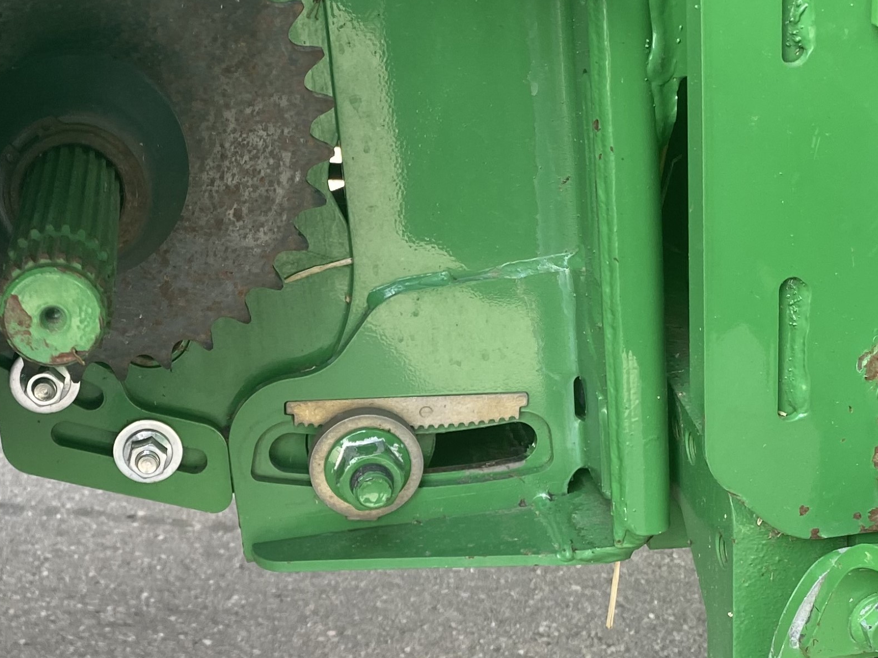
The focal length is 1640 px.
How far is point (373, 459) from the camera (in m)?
0.778
